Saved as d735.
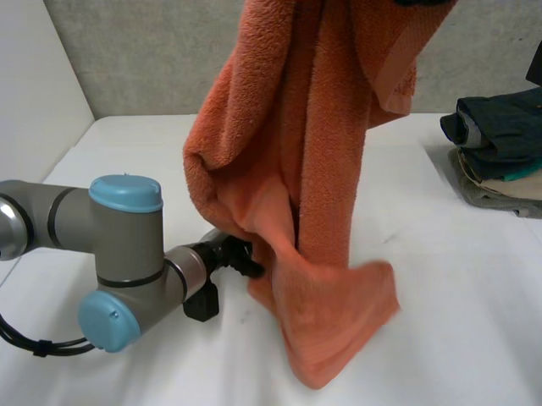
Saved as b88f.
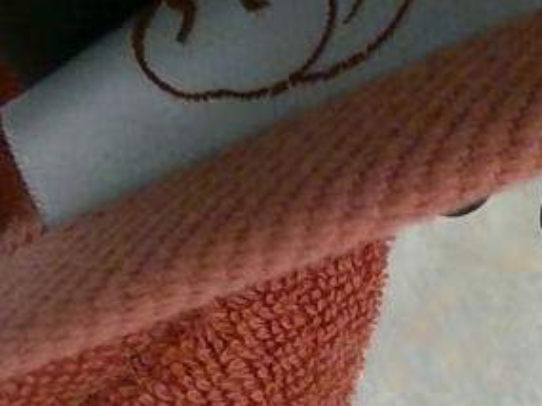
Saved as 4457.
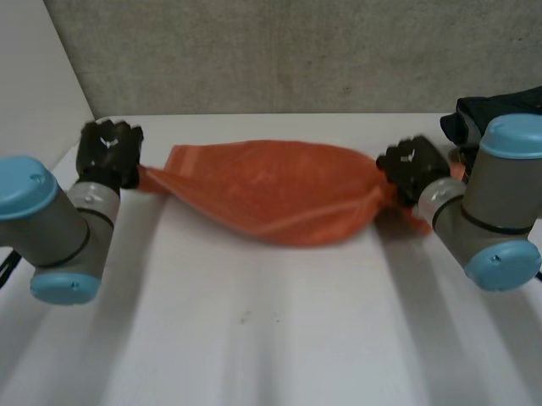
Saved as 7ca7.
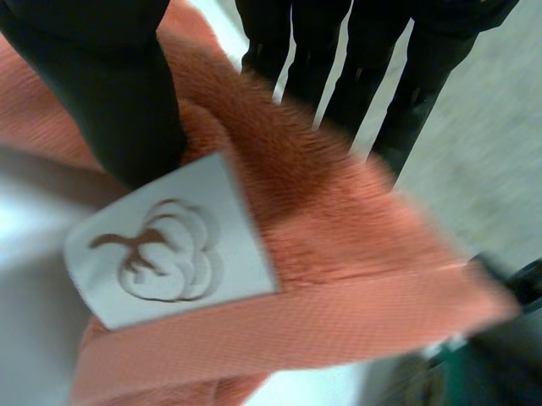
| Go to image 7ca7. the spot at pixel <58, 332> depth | 157mm |
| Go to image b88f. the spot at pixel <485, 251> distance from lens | 919mm |
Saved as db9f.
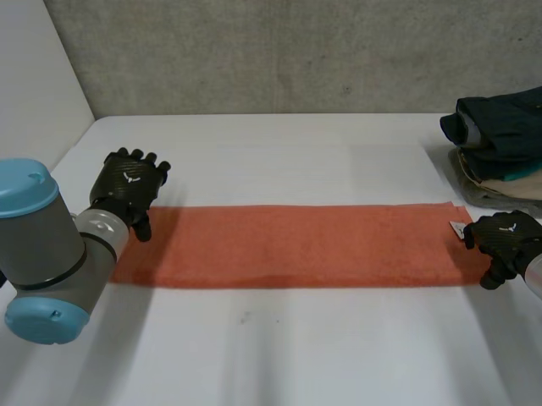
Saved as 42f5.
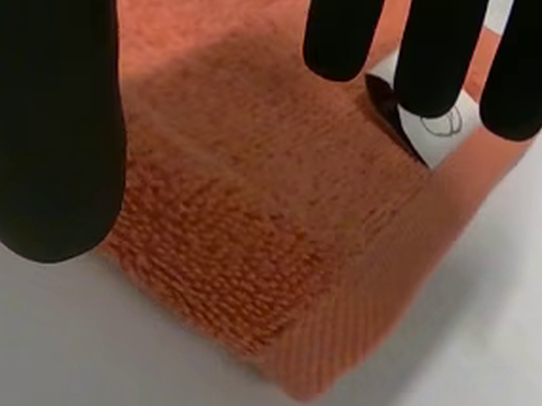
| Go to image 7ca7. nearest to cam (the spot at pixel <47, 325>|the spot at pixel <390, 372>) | The spot at pixel <47, 325> |
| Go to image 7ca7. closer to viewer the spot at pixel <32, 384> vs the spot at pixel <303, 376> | The spot at pixel <32, 384> |
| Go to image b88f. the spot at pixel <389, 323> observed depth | 928mm |
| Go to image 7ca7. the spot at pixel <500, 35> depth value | 465mm |
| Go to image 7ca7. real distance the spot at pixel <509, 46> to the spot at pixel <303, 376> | 515mm |
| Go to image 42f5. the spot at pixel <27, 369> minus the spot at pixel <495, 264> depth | -77mm |
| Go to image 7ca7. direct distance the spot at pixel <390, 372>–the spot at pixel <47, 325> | 305mm |
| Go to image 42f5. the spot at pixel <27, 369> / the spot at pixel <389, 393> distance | 77mm |
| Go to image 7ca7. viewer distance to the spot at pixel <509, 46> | 465mm |
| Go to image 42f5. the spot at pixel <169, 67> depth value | 195mm |
